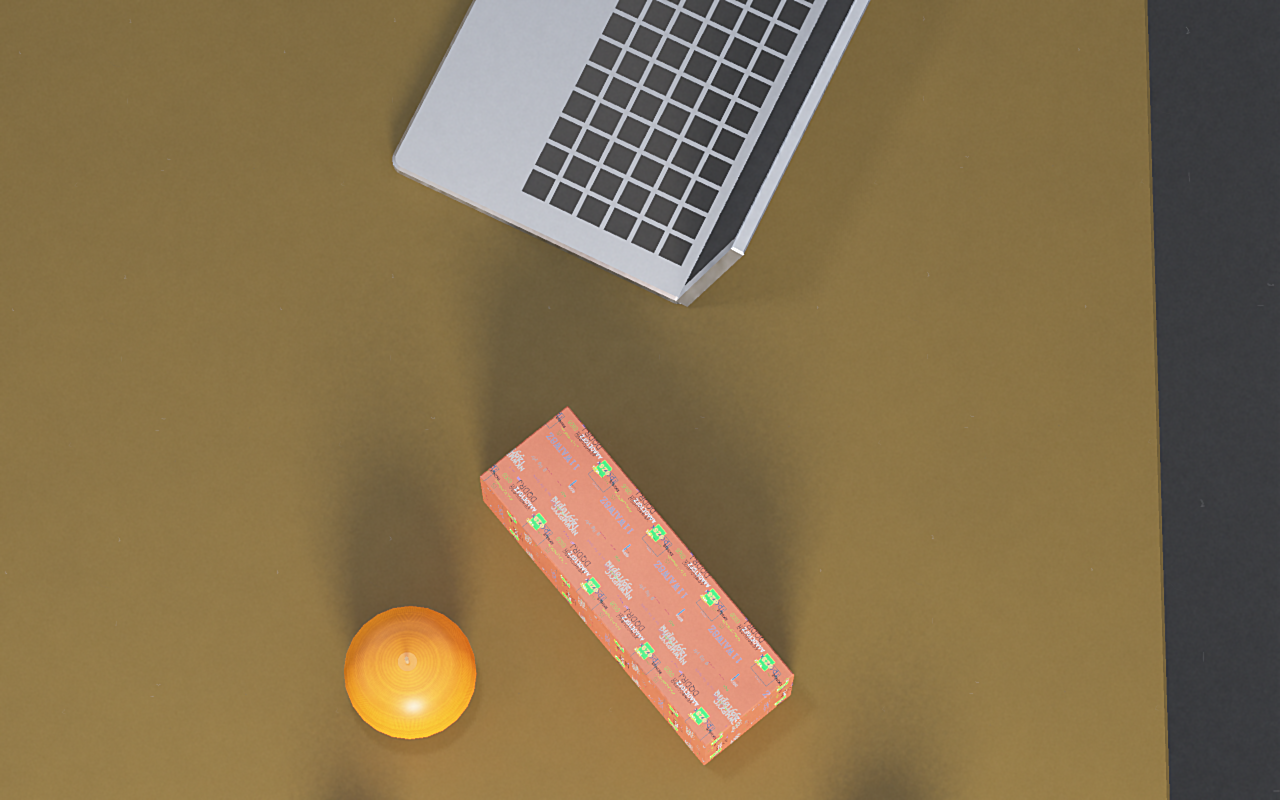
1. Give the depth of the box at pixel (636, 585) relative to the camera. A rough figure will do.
~2.9 m
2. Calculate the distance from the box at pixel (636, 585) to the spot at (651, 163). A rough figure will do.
~0.3 m
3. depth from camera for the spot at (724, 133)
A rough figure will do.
~3.1 m
